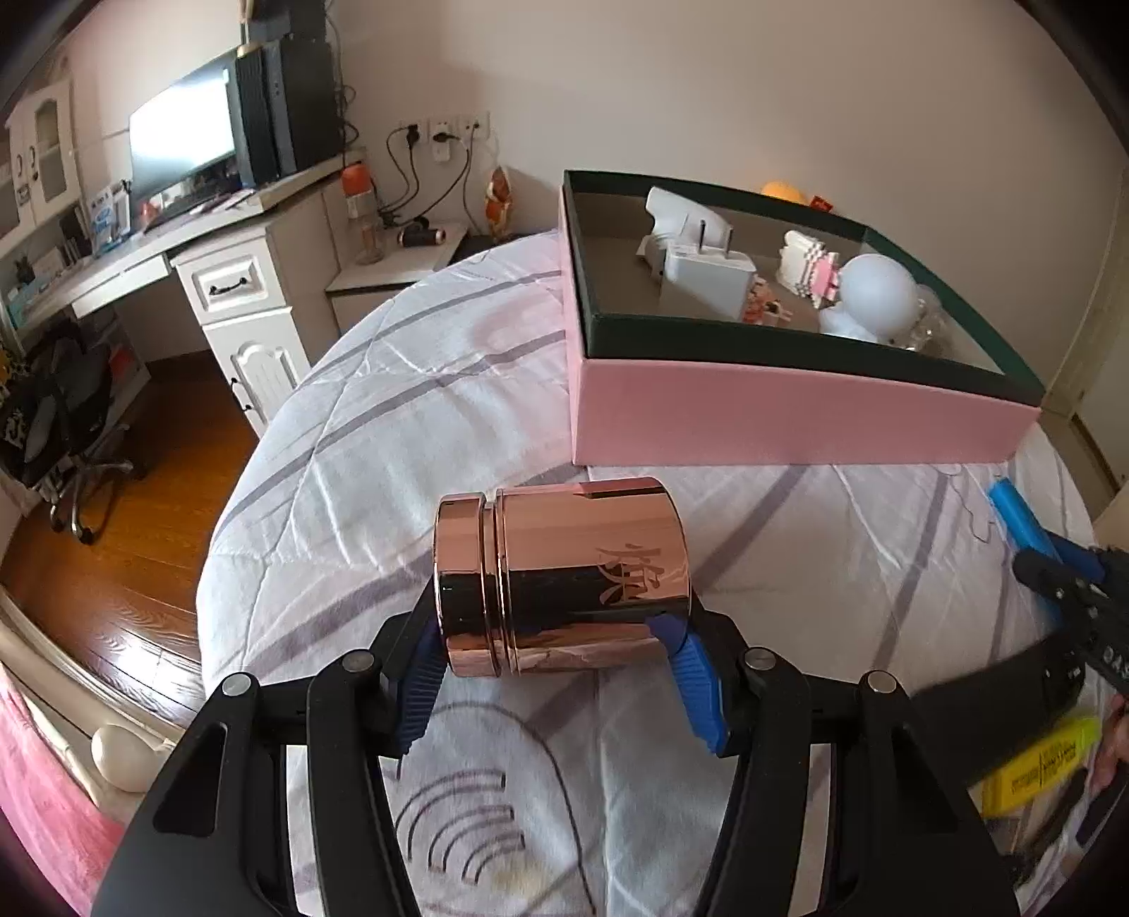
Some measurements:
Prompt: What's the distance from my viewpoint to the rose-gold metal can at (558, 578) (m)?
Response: 0.090 meters.

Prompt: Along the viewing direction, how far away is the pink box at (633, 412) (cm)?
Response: 13.6 centimeters.

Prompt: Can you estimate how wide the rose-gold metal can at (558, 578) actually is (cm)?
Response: 5.5 centimeters.

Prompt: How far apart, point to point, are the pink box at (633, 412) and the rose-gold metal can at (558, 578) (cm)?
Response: 6.6 centimeters.

